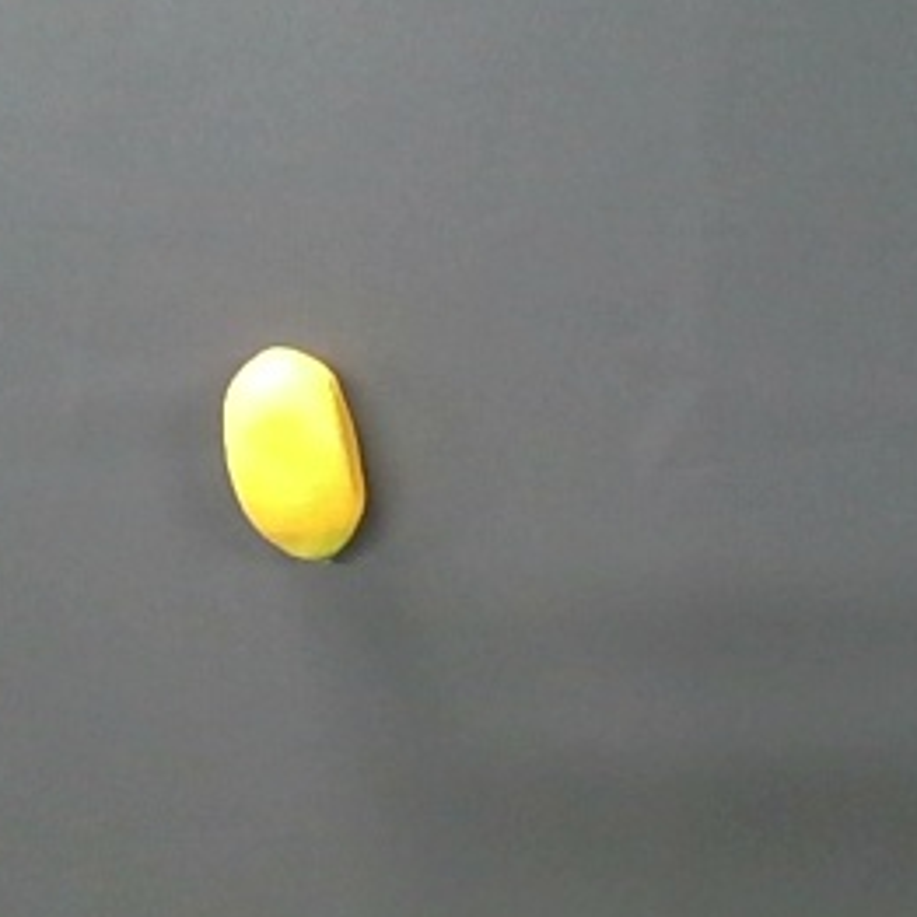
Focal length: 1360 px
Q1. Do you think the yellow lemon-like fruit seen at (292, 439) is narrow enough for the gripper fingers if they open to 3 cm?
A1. No

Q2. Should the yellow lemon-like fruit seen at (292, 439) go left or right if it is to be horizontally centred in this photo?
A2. Right

